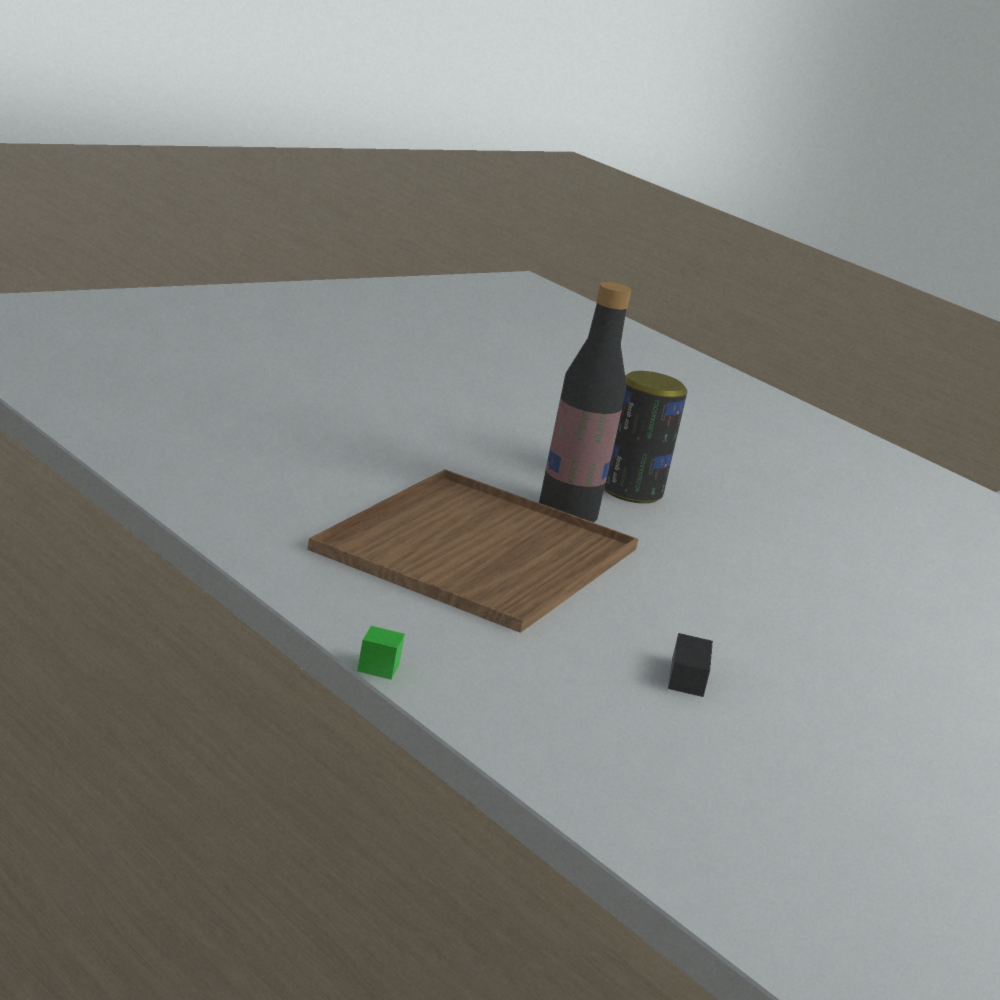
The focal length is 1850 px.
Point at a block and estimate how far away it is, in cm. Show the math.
Location: (690, 665)
Edges: (672, 660), (709, 669)
Apparent span = sqrt((709 - 672)**2 + (669 - 660)**2) = 38 px
Real span ~ 3.1 cm
Depth = focal length * real span / apparent span = 1850 * 3.1 / 38 = 150.9 cm
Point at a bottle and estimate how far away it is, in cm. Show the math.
Location: (589, 412)
Edges: (568, 512), (616, 283)
Apparent span = sqrt((616 - 568)**2 + (512 - 283)**2) = 234 px
Real span ~ 22.6 cm
Depth = focal length * real span / apparent span = 1850 * 22.6 / 234 = 178.7 cm
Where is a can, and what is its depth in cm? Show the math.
Location: (645, 437)
Edges: (634, 502), (658, 373)
Apparent span = sqrt((658 - 634)**2 + (502 - 373)**2) = 131 px
Real span ~ 13.3 cm
Depth = focal length * real span / apparent span = 1850 * 13.3 / 131 = 187.8 cm
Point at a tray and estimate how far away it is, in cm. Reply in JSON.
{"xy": [476, 548], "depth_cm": 168.0}
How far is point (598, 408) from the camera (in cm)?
174.3
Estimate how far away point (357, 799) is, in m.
2.760
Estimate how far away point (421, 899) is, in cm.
255.0
